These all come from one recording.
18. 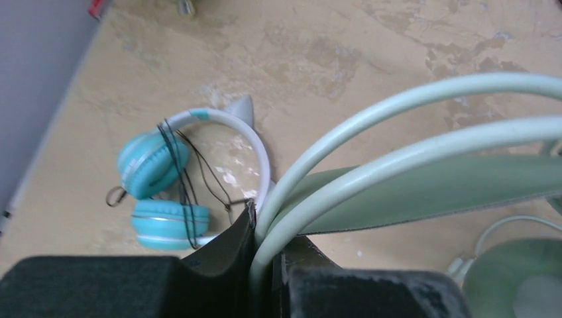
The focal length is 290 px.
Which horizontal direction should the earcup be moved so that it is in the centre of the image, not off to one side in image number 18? right
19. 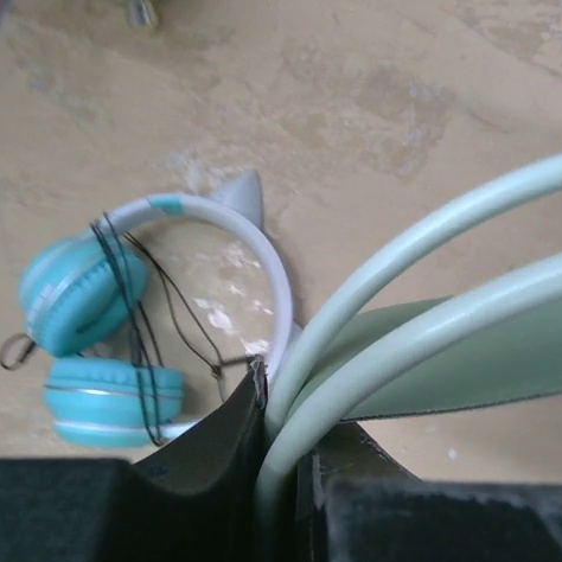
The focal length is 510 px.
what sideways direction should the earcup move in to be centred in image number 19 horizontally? right
